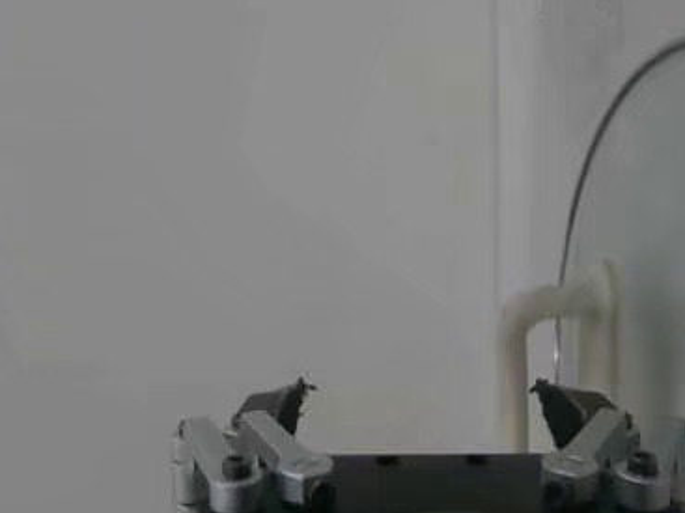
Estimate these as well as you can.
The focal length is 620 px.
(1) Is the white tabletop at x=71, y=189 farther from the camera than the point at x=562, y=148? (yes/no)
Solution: Yes
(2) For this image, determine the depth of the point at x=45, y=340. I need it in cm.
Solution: Somewhere near 59.6 cm.
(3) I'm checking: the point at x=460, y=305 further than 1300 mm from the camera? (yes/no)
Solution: No
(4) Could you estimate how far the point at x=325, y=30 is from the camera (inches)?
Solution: Depth: 24.0 in.
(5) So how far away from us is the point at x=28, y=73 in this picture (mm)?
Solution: Roughly 596 mm.
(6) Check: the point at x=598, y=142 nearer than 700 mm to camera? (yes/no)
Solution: Yes
